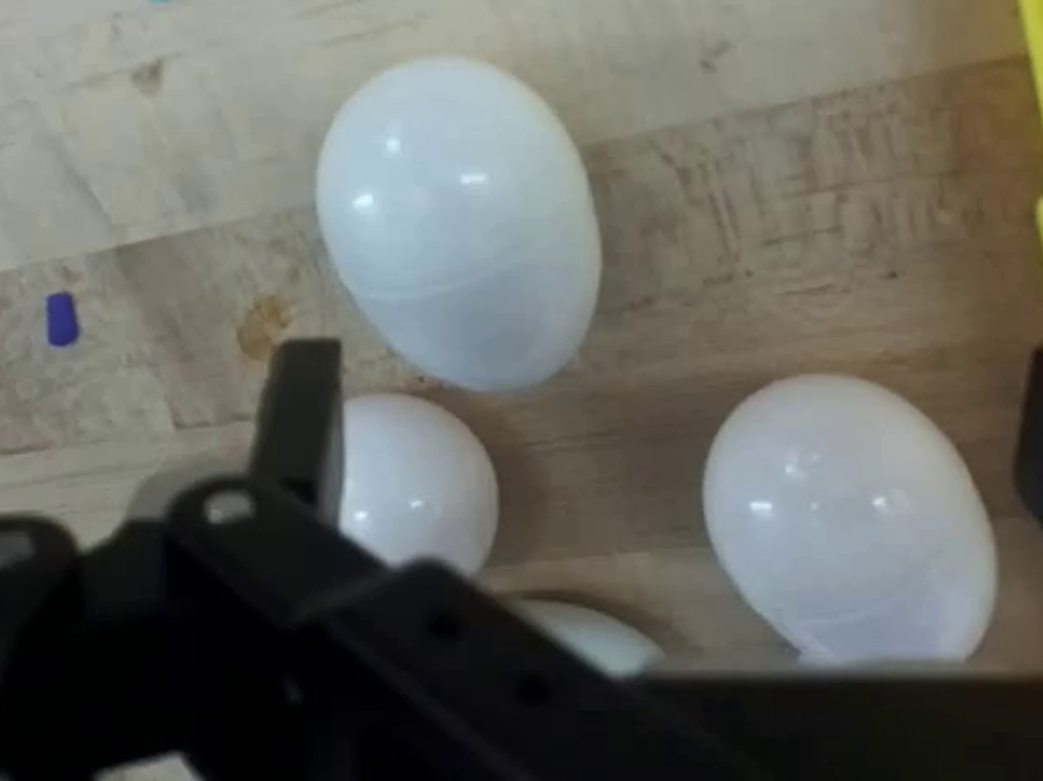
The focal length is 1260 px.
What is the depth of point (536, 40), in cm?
22.3
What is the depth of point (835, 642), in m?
0.21
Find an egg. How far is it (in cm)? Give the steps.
Position in the image: (453, 193)
Endpoints: (418, 61), (500, 390)
Apparent size = sqrt((500 - 418)**2 + (390 - 61)**2) = 339 px
Actual size ~ 5.7 cm
Depth = focal length * actual size / apparent size = 1260 * 5.7 / 339 = 21.2 cm
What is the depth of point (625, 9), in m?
0.22
